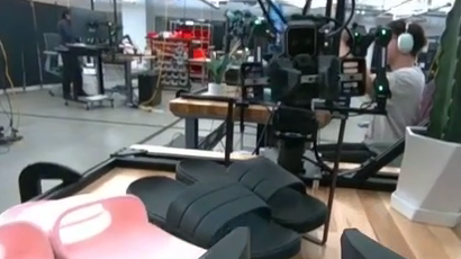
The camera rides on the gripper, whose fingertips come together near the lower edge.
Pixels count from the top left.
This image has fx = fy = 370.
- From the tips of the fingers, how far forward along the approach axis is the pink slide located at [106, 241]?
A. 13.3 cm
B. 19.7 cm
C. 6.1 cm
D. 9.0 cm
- B.
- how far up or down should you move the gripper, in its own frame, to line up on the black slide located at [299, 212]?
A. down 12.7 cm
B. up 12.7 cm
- A.
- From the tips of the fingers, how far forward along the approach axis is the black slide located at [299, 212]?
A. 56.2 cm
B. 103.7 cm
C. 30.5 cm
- C.
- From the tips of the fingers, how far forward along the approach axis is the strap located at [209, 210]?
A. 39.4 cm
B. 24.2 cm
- B.
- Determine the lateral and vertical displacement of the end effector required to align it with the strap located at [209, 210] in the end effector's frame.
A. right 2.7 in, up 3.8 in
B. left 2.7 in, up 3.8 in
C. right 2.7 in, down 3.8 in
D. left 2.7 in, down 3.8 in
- D.
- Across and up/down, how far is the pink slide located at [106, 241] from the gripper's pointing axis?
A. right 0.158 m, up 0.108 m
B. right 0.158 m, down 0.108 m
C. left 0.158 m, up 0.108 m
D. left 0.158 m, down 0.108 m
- D.
